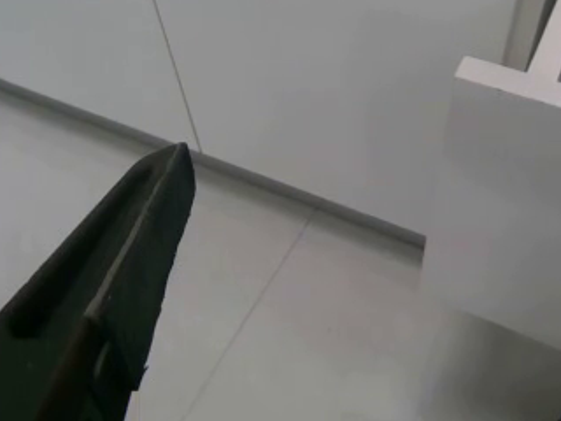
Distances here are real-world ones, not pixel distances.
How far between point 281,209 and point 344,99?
0.278 metres

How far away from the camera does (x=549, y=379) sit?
618 millimetres

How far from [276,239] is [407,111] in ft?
1.024

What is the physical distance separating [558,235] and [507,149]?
6.5 cm

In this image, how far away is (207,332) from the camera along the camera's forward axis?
2.334 ft

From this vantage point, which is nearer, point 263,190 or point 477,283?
point 477,283

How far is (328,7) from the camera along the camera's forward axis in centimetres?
47.9

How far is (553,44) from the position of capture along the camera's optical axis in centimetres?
31.8

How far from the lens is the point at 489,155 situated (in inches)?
11.51

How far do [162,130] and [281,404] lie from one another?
368 mm

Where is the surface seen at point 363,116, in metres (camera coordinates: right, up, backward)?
(0.082, 0.093, -0.551)

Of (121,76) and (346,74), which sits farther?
(121,76)

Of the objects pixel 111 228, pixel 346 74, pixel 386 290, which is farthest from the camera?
pixel 386 290

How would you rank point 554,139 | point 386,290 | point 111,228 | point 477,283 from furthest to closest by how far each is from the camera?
point 386,290
point 477,283
point 554,139
point 111,228

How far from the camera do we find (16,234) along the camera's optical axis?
0.827m

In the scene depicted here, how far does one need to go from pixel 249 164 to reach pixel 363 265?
194 mm

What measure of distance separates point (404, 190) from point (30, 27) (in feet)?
1.648

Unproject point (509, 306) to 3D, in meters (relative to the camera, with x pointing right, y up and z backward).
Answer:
(0.155, -0.065, -0.373)

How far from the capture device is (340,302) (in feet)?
2.325

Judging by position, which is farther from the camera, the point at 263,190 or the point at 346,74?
the point at 263,190

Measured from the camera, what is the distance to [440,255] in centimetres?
37.2

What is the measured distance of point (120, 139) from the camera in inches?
35.71

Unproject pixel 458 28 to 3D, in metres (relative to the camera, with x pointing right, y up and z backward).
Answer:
(0.139, 0.143, -0.427)
